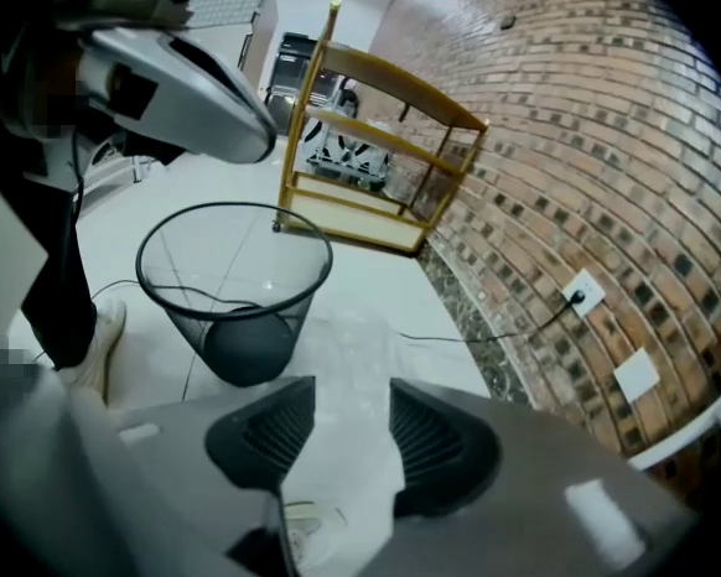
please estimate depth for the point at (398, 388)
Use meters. 0.090 meters
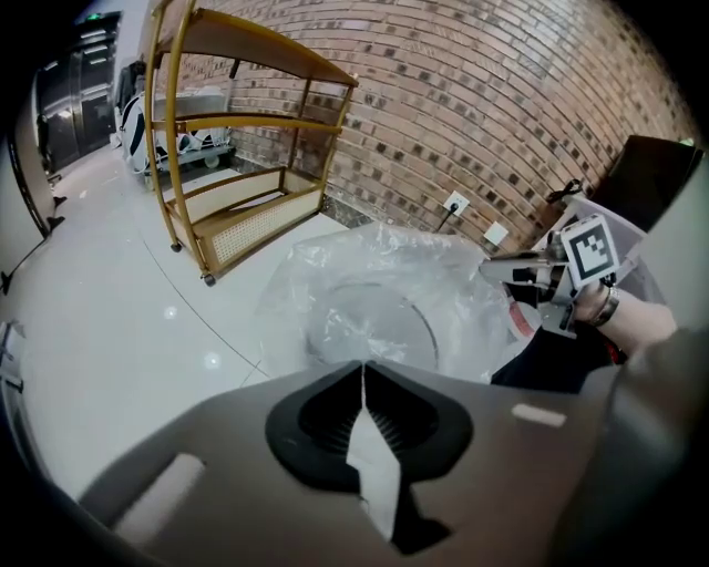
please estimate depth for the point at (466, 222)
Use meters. 0.671 meters
